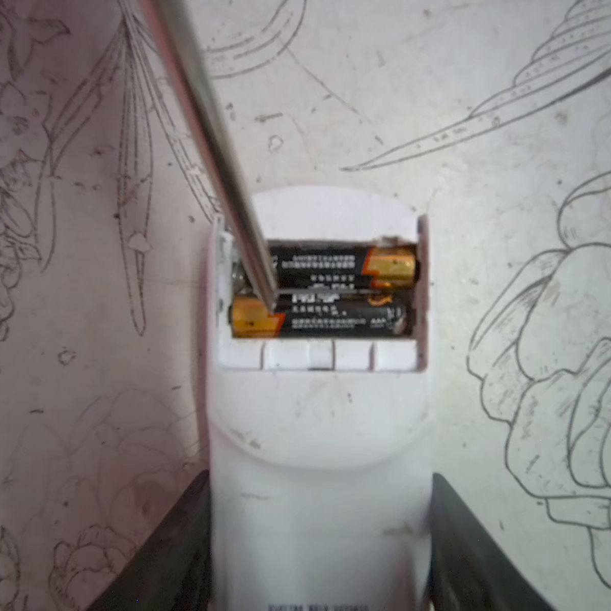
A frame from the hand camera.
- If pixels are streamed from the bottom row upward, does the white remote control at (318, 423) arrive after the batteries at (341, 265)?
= no
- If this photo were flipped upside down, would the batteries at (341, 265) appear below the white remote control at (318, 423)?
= yes
